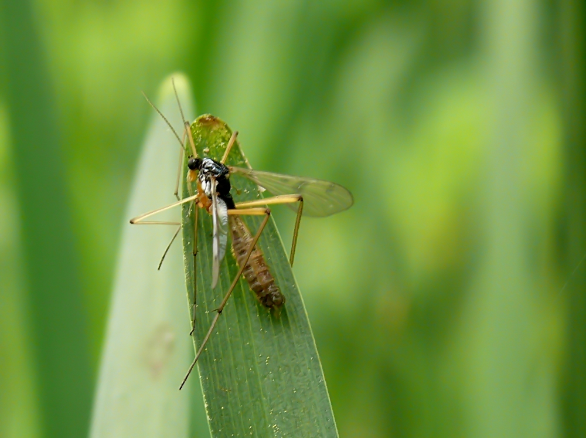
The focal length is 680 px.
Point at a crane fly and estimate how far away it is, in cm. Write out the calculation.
Location: (231, 215)
Endpoints: (177, 100), (278, 316)
Apparent size = √((278 − 177)² + (316 − 100)²) = 238 px
Physical size ≈ 1.7 cm
Distance = focal length × physical size / apparent size = 680 × 1.7 / 238 = 4.9 cm
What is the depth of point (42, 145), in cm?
4.7
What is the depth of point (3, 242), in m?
0.057
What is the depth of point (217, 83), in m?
0.064
